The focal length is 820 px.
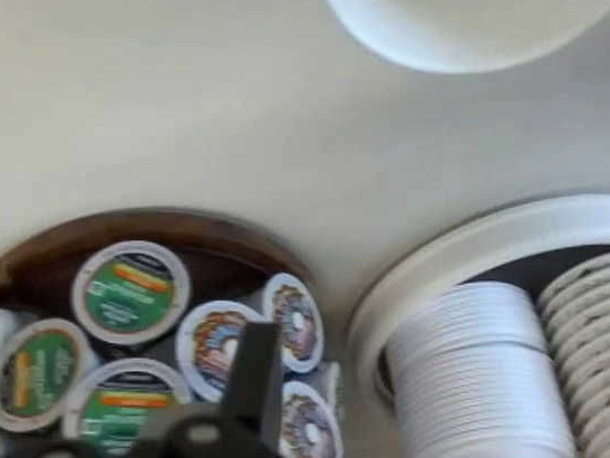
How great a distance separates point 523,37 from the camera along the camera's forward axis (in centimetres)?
21.8

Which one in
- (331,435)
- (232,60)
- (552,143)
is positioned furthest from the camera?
(552,143)

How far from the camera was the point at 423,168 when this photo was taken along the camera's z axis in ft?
1.339

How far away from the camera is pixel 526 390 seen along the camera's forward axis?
393 mm

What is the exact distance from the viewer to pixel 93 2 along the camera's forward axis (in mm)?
321

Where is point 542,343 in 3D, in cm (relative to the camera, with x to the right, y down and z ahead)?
(12.3, 5.9, 41.6)

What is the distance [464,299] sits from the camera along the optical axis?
1.364 ft

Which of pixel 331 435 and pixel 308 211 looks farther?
pixel 308 211

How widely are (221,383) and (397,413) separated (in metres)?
0.119

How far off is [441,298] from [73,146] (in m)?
0.193

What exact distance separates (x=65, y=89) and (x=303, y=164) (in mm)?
114

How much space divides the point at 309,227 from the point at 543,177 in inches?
4.93

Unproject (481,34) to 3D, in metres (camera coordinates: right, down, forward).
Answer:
(0.048, -0.053, 0.223)

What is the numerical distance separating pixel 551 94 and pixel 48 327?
0.808 ft

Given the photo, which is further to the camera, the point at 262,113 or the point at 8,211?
the point at 8,211

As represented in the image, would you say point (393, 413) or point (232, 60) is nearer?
point (232, 60)

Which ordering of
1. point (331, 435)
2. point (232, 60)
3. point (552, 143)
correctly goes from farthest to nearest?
point (552, 143), point (331, 435), point (232, 60)

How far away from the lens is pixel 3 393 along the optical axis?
0.315 metres

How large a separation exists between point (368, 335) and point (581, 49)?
0.577ft

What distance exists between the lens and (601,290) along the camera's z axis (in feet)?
1.359

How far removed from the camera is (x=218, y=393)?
329 millimetres

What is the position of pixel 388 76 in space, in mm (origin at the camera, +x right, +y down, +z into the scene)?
(37, -67, 363)

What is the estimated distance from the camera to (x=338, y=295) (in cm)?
47.1
